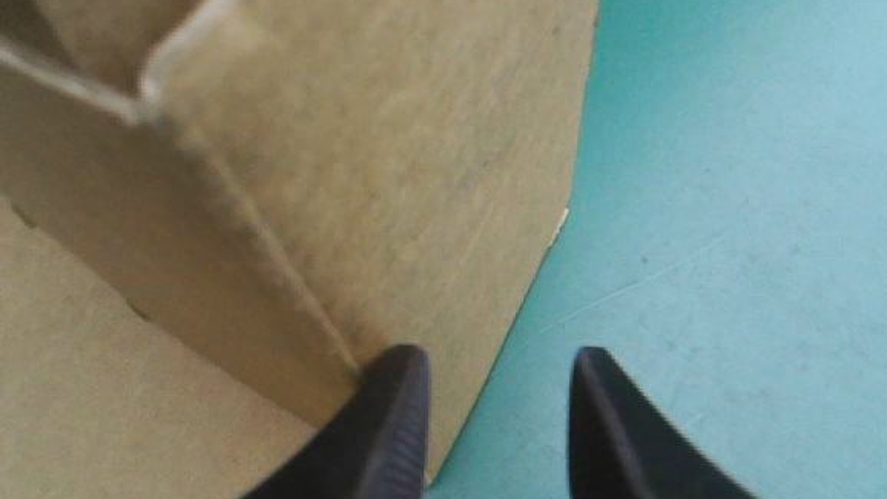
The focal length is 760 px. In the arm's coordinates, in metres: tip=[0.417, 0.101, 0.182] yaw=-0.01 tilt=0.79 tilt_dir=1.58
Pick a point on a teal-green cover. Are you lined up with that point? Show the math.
Teal-green cover: at (769, 175)
Going straight down, the gripper lands at: (496, 464)
Offset right in the picture ≈ 0.089 m
Offset up in the picture ≈ 0.091 m
Picture right, in the arm's axes = (cos(yaw), sin(yaw)) = (cos(-0.01), sin(-0.01)) = (1.000, -0.010)
Picture up, in the arm's axes = (-sin(yaw), cos(yaw)) = (0.010, 1.000)
Move = offset right · picture right + offset up · picture up = 0.089 · (1.000, -0.010) + 0.091 · (0.010, 1.000) = (0.090, 0.090) m
New position = tip + move = (0.417, 0.101) + (0.090, 0.090) = (0.507, 0.191) m
Length of the move = √(0.090² + 0.090²) = 0.127 m
Lined up (within 0.02 m)? 0.127 ≥ 0.02, so no
